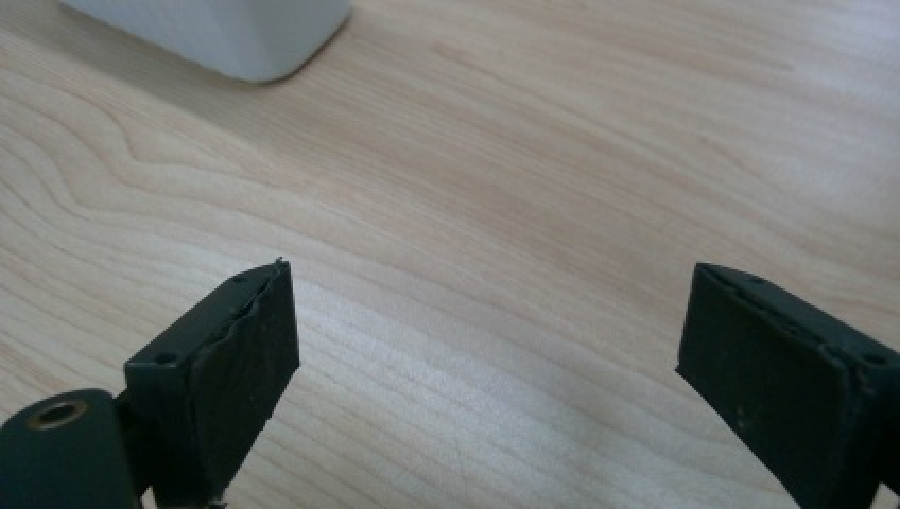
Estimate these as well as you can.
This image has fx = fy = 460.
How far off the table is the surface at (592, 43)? It's 0.0 centimetres up.
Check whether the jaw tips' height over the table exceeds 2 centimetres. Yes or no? yes
